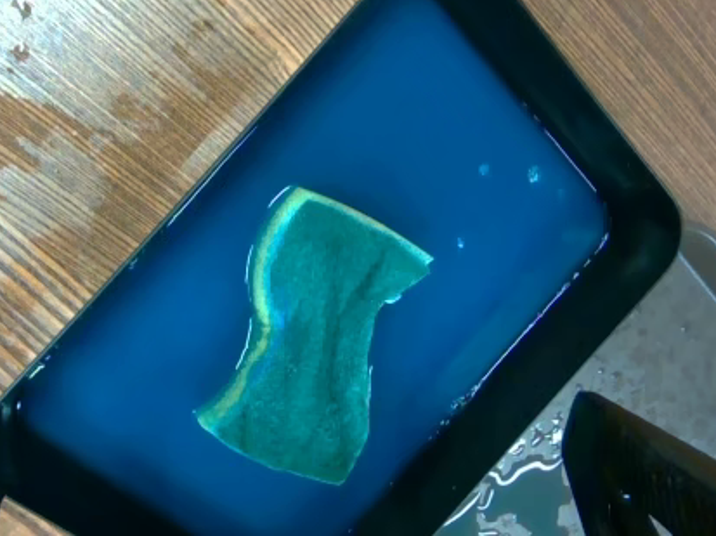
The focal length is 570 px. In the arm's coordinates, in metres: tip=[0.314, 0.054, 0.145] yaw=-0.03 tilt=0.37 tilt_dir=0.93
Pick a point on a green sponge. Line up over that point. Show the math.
Green sponge: at (337, 266)
Where the gripper would land: (205, 248)
Offset right in the image ≈ 0.050 m
Offset up in the image ≈ -0.003 m
Image right, in the arm's axes = (cos(yaw), sin(yaw)) = (cos(-0.03), sin(-0.03)) = (1.000, -0.030)
Image up, in the arm's axes = (-sin(yaw), cos(yaw)) = (0.030, 1.000)
Move = offset right × image right + offset up × image up = 0.050 × (1.000, -0.030) + (-0.003) × (0.030, 1.000) = (0.050, -0.005) m
Target = tip + move = (0.314, 0.054) + (0.050, -0.005) = (0.364, 0.049) m
Length of the move = √(0.050² + (-0.005)²) = 0.050 m
Lined up already (within 0.02 m)? 0.050 ≥ 0.02, so no
